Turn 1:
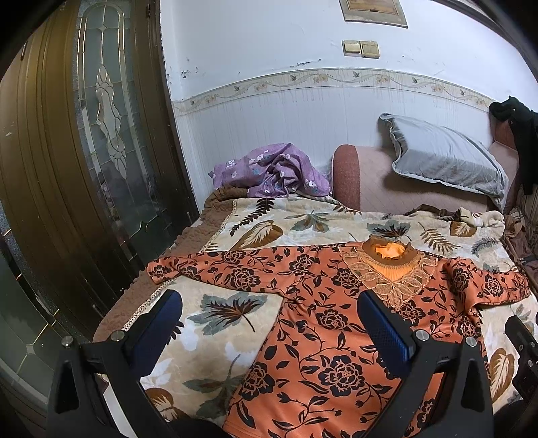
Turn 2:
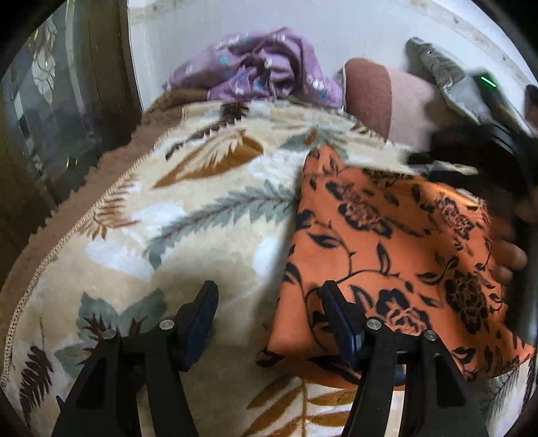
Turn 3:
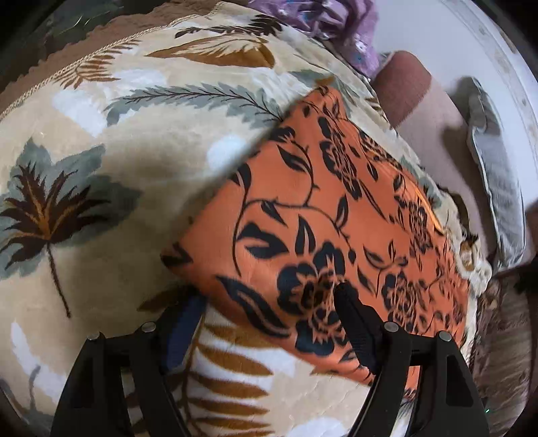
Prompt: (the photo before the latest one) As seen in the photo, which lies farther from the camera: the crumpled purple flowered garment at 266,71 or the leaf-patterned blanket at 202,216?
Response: crumpled purple flowered garment

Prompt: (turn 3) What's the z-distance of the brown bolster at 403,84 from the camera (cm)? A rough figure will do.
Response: 30

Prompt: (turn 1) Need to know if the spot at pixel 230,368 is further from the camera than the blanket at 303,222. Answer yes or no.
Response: No.

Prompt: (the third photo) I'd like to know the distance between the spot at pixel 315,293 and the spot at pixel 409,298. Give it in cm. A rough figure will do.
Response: 13

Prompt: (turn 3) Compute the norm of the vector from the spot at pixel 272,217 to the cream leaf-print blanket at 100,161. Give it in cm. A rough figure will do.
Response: 13

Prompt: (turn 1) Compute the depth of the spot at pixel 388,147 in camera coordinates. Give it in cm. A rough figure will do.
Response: 81

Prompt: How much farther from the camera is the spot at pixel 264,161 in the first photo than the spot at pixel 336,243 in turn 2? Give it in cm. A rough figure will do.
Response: 58

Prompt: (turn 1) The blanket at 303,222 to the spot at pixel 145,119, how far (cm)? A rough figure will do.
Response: 93

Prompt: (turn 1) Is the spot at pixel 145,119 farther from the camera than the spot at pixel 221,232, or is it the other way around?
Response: spot at pixel 145,119

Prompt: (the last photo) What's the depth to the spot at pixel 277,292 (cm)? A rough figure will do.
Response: 11

